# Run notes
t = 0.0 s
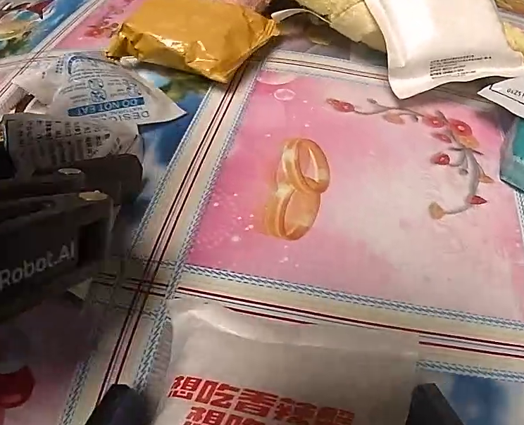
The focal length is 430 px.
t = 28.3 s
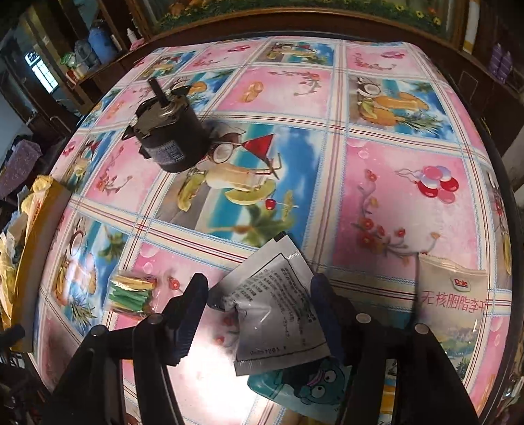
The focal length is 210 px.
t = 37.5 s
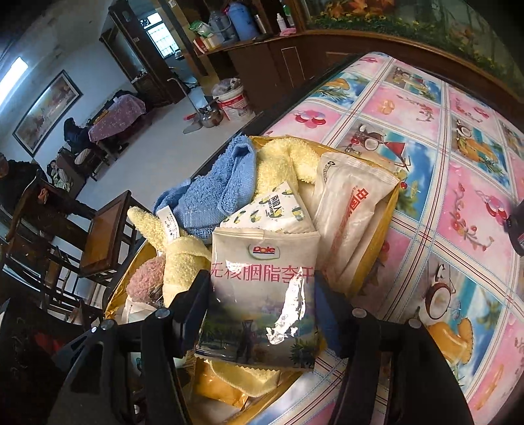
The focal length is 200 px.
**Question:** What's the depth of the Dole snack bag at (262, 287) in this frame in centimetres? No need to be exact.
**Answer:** roughly 11 centimeters

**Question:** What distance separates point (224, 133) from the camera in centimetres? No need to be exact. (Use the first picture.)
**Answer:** roughly 19 centimeters

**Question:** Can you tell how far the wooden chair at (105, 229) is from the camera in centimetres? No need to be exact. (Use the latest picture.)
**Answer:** roughly 81 centimeters

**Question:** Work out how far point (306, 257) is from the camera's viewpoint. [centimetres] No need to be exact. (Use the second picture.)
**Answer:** roughly 14 centimeters

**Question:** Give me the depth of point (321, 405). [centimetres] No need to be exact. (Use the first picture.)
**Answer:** roughly 11 centimeters

